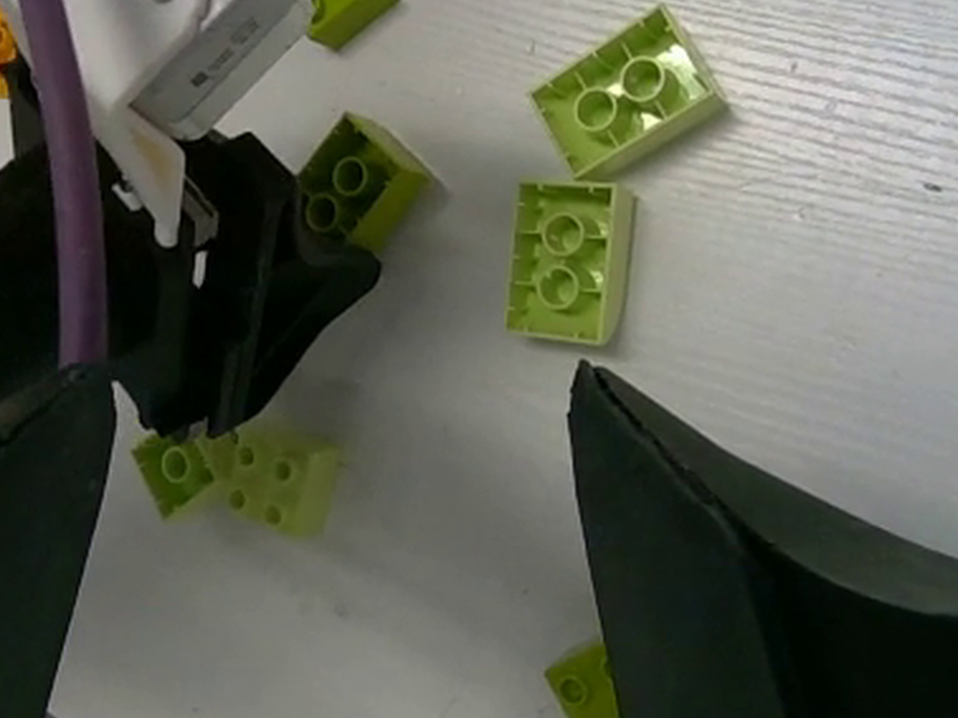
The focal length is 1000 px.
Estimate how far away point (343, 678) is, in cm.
35.3
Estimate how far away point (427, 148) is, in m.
0.345
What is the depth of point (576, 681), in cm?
29.1
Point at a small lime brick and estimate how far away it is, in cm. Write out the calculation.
Location: (645, 84)
Edge pixels: (555, 139), (697, 55)
Size in pixels = √((697 - 555)² + (139 - 55)²) = 165 px
Real size ≈ 4.7 cm
Depth = focal length × real size / size in pixels = 1000 × 4.7 / 165 = 28.5 cm
